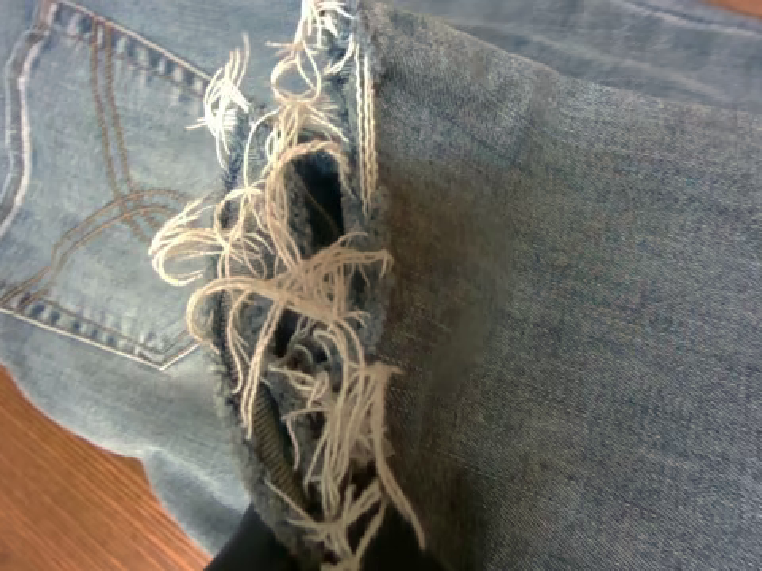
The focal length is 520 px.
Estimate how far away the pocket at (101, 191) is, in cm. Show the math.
Actual span ≈ 12.7 cm
Edges: (59, 331), (147, 41)
Apparent span = √((147 - 59)² + (331 - 41)²) = 303 px
Distance from the camera = focal length × actual span / apparent span = 520 × 12.7 / 303 = 21.8 cm
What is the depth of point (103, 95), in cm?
21.4
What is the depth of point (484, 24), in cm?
18.0
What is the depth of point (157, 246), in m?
0.211
